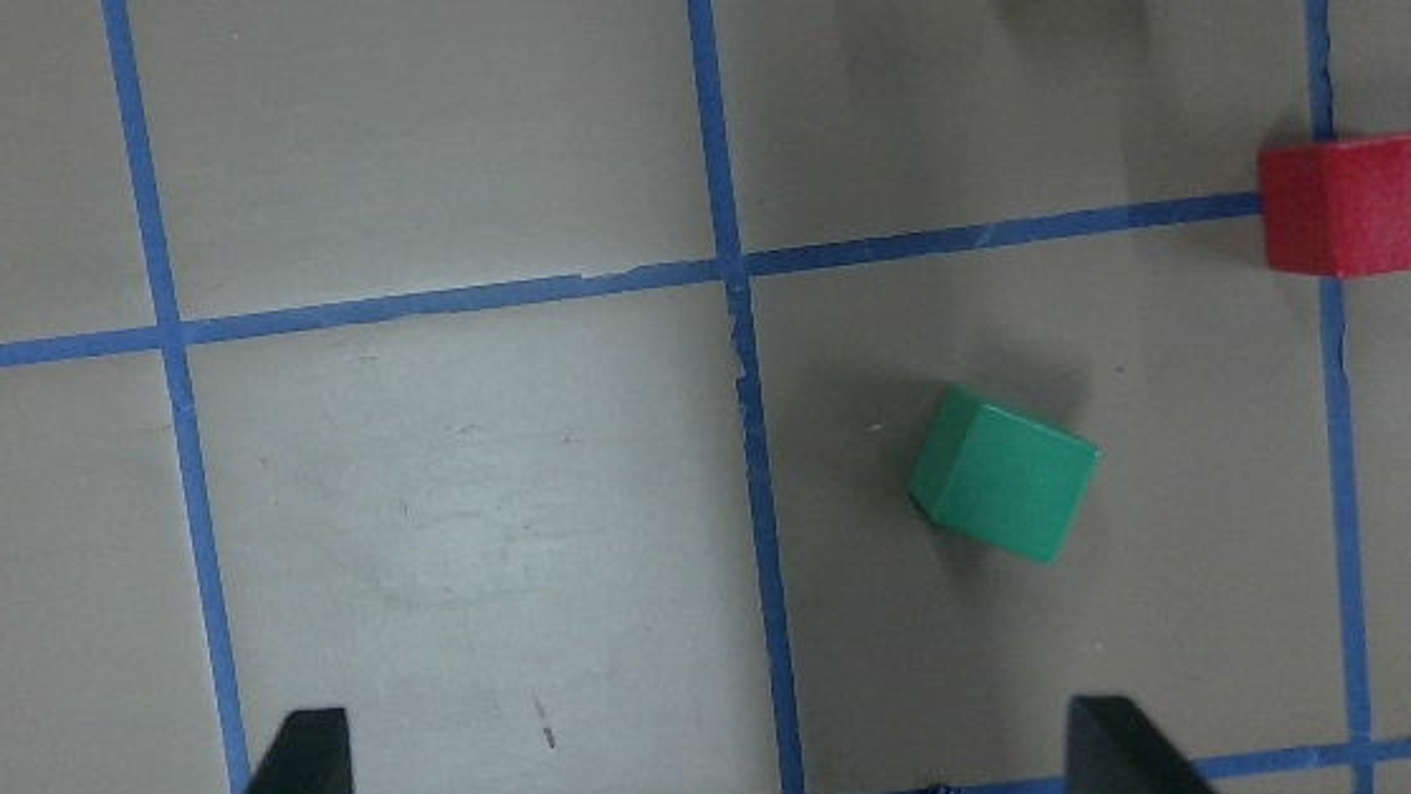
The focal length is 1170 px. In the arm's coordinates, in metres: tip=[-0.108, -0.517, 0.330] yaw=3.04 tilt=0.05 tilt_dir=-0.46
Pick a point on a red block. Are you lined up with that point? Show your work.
Red block: at (1336, 195)
Spot straight below the gripper: (674, 373)
Gap right in the picture ≈ 0.241 m
Gap up in the picture ≈ 0.072 m
Picture right, in the arm's axes = (cos(yaw), sin(yaw)) = (cos(3.04), sin(3.04)) = (-0.995, 0.101)
Picture up, in the arm's axes = (-sin(yaw), cos(yaw)) = (-0.101, -0.995)
Move = gap right × picture right + gap up × picture up = 0.241 × (-0.995, 0.101) + 0.072 × (-0.101, -0.995) = (-0.247, -0.047) m
New position = tip + move = (-0.108, -0.517) + (-0.247, -0.047) = (-0.355, -0.564) m
Distance to move = √((-0.247)² + (-0.047)²) = 0.251 m
Lined up (within 0.02 m)? 0.251 ≥ 0.02, so no
